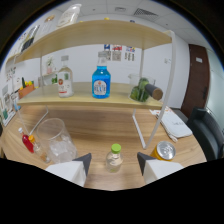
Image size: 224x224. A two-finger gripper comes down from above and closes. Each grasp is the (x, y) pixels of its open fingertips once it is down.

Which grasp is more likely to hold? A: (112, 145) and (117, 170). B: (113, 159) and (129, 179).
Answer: A

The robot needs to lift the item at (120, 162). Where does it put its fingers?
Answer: [[108, 146], [122, 165]]

